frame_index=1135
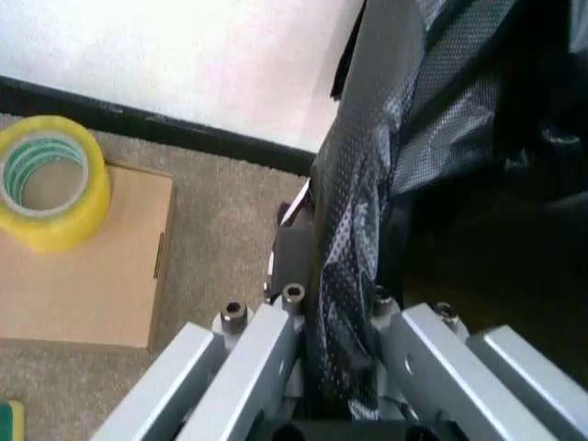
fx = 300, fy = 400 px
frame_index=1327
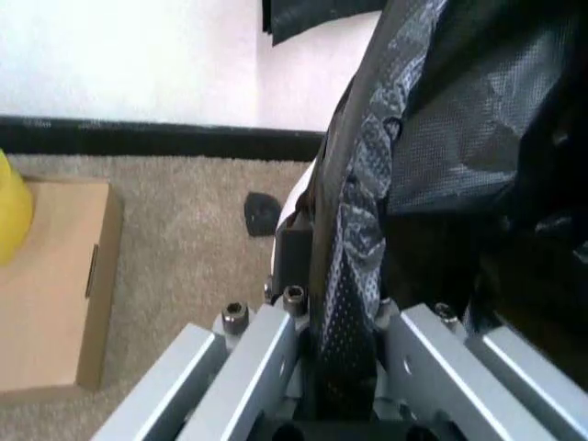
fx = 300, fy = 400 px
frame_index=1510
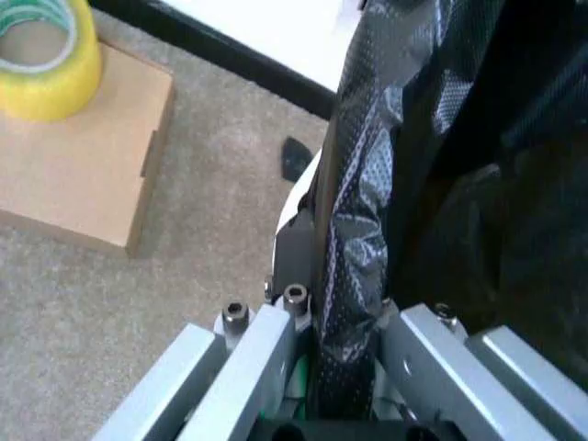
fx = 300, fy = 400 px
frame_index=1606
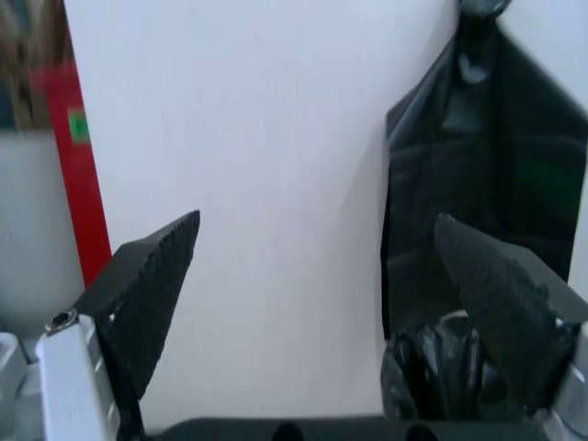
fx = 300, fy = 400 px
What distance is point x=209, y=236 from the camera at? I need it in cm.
That's 51.5 cm.

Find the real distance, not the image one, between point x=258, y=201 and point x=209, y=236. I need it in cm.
Roughly 9.7 cm in a straight line.

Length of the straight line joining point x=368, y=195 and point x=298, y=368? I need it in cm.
Best guess: 28.4 cm.

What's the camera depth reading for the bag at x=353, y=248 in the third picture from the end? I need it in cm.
That's 7.9 cm.

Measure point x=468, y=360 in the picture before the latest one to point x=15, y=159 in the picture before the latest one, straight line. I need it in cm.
About 41.7 cm.

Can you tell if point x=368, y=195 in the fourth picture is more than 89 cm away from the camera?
No

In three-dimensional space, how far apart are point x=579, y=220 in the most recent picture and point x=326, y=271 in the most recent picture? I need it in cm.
They're about 42.8 cm apart.

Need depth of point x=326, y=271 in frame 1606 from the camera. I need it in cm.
Somewhere near 52.7 cm.

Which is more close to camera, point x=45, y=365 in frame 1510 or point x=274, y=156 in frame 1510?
Point x=45, y=365 in frame 1510, I think.

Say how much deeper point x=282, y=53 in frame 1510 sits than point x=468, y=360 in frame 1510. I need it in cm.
by 40.0 cm

